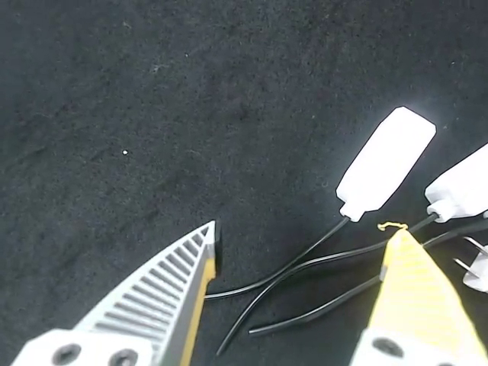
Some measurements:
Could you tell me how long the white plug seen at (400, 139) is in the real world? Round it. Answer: Roughly 2 in at its longest.
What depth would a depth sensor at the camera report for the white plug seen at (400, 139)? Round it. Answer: I'd estimate 6 in.
